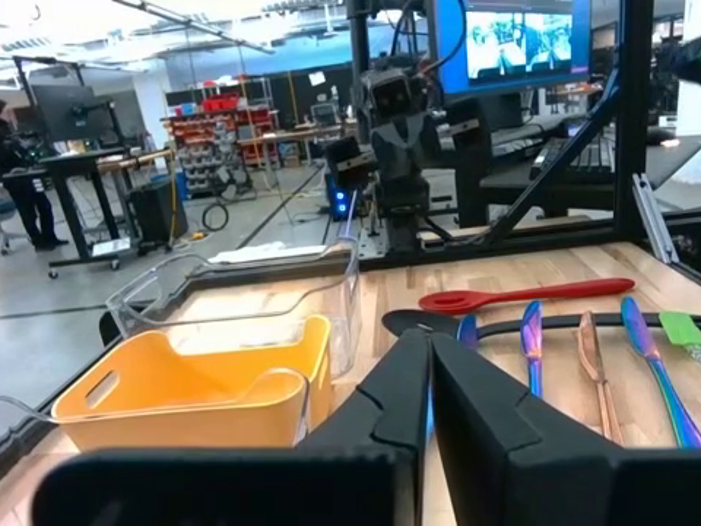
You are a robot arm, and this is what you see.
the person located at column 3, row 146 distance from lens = 3914mm
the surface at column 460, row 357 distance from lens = 89mm
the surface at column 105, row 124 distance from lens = 3853mm
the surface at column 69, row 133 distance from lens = 3585mm
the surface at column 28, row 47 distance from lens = 4371mm
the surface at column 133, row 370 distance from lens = 461mm
